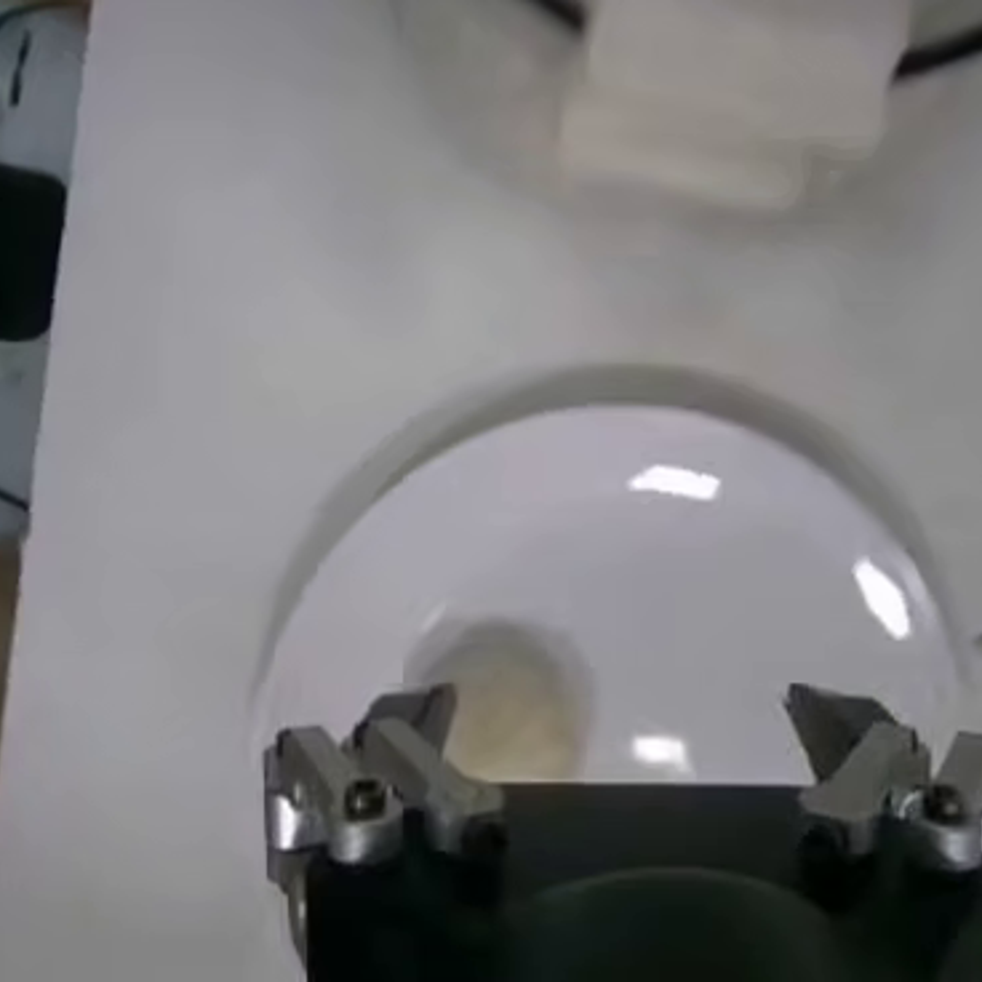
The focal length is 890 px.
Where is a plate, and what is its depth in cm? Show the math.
Pixel: (628, 537)
Edge pixels: (306, 590), (933, 597)
Span in pixels = sqrt((933 - 306)**2 + (597 - 590)**2) = 627 px
Physical span ~ 27.3 cm
Distance from the camera = focal length * physical span / span in pixels = 890 * 27.3 / 627 = 38.8 cm
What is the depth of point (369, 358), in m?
0.400
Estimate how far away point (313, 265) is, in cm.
40.1
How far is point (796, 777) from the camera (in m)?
0.402
